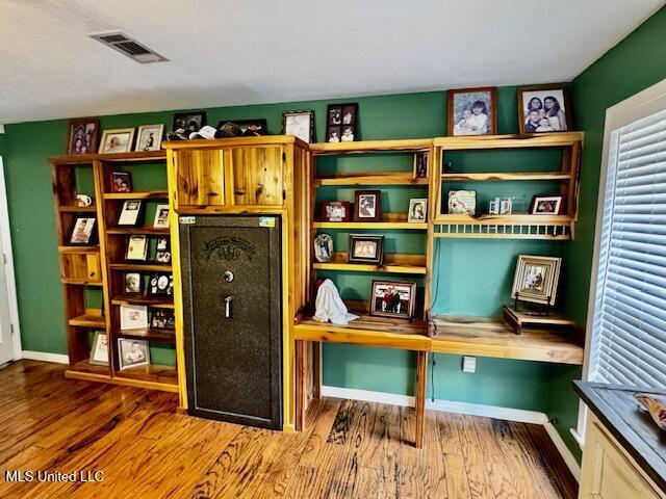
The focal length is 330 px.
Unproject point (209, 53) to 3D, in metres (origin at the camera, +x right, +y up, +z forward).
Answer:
(-0.70, 1.11, 1.84)

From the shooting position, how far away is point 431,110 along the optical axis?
2.46 meters

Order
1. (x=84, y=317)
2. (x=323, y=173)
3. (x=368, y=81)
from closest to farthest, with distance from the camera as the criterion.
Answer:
(x=368, y=81) → (x=323, y=173) → (x=84, y=317)

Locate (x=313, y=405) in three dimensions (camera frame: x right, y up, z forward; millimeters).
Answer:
(-161, -1308, 2725)

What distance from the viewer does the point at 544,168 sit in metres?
2.32

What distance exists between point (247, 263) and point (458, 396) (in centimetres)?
198

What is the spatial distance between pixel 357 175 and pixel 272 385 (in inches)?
67.2

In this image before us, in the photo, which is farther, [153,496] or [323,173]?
[323,173]

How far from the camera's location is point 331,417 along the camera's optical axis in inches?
102

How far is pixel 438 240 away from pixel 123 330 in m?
3.01

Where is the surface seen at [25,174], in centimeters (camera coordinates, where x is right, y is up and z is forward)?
(-316, 78, 335)

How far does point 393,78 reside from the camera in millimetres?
2205

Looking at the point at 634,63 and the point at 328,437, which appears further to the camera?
the point at 328,437

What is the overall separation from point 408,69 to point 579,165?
49.3 inches

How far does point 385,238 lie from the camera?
8.60 ft

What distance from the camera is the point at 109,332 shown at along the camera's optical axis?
2979mm

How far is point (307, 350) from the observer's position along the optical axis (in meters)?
2.59

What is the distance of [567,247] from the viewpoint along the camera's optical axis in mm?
2246

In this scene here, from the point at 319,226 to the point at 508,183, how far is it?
1.43m

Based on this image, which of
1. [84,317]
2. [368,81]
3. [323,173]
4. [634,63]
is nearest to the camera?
[634,63]

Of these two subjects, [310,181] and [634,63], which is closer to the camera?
[634,63]

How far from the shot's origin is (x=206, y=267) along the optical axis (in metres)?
2.38

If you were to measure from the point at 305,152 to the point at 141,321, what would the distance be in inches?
90.5
